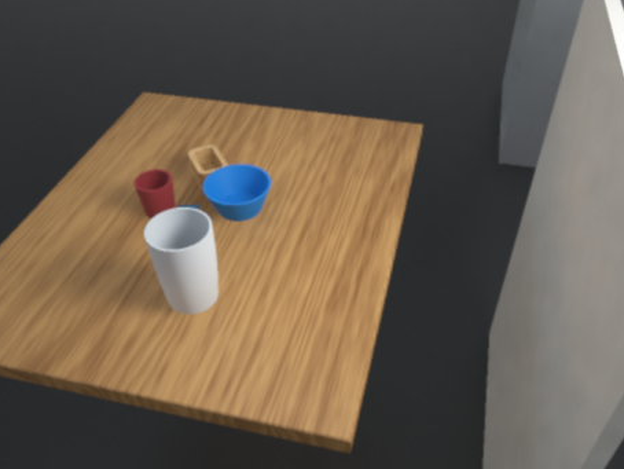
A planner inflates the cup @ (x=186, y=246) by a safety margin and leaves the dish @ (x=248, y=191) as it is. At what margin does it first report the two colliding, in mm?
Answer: 112 mm
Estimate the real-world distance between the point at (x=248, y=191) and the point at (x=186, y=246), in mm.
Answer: 217 mm
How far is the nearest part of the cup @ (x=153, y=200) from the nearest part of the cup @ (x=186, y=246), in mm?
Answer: 143 mm
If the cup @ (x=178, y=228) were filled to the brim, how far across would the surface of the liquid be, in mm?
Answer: 82 mm
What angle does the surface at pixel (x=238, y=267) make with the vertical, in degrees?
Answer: 90°
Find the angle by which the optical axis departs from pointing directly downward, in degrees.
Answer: 49°
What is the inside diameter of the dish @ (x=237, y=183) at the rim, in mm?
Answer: 104 mm
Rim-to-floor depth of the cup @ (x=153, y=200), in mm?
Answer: 60 mm
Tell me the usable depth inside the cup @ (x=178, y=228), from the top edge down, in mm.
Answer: 123 mm
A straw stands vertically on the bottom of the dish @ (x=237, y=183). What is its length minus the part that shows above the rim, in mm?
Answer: 45 mm
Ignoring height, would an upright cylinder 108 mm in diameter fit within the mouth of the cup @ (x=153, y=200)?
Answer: no
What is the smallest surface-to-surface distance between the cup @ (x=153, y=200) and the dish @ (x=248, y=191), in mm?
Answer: 49 mm
